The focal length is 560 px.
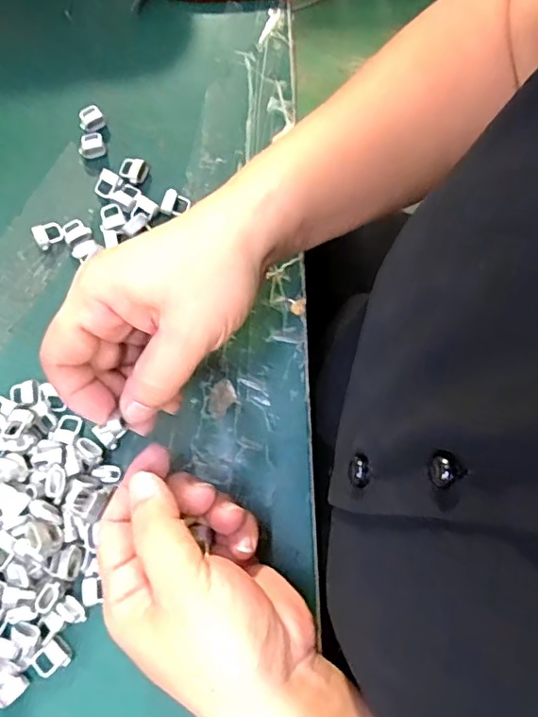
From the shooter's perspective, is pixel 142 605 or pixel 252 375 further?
pixel 252 375

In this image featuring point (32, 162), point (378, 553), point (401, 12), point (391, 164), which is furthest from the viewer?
point (401, 12)

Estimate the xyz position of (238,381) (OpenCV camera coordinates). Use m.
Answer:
(-0.017, 0.012, 0.318)

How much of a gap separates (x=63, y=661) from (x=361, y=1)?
1.463m

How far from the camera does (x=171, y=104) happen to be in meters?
0.351

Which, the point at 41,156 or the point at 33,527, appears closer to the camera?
the point at 33,527

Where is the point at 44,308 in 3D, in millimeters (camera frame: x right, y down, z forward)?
(-132, -30, 330)

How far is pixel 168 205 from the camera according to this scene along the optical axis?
1.090 feet

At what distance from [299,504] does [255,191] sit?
166 millimetres

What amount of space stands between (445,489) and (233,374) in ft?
0.540

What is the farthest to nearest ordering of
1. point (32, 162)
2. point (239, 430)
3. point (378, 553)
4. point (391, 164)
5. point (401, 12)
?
1. point (401, 12)
2. point (32, 162)
3. point (239, 430)
4. point (391, 164)
5. point (378, 553)

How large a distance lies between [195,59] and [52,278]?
6.77 inches

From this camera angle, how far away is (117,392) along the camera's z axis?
0.267 meters

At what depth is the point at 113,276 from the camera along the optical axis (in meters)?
0.230

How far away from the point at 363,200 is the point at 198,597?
7.80 inches

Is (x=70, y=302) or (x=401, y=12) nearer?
(x=70, y=302)

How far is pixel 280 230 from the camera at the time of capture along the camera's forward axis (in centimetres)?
24.9

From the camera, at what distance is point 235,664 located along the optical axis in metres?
0.215

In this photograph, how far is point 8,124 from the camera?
0.355 m

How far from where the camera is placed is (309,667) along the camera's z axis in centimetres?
23.6

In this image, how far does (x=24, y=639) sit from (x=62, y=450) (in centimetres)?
9.2

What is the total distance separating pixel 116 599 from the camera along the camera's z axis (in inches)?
9.54

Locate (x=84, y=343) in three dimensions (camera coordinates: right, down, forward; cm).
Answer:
(-7.8, -0.7, 23.8)
